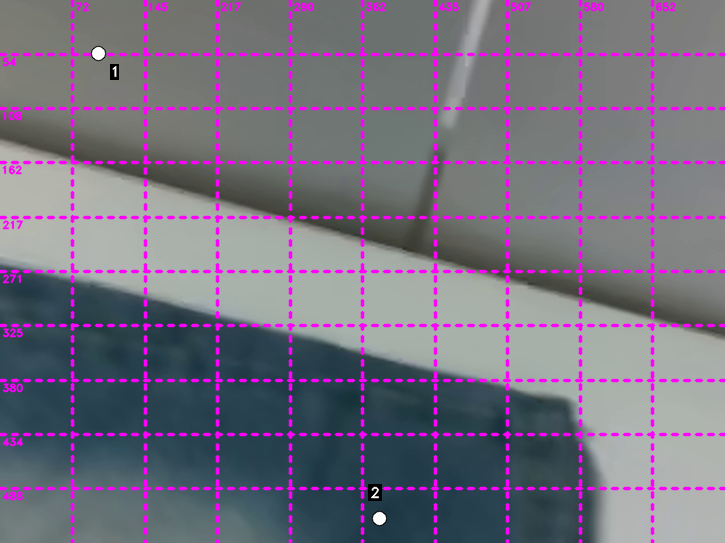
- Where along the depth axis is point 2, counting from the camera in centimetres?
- Estimated at 43.8 centimetres.
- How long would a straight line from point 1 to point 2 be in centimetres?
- It comes to 20.8 centimetres.
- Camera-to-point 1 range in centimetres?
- Its depth is about 46.4 centimetres.
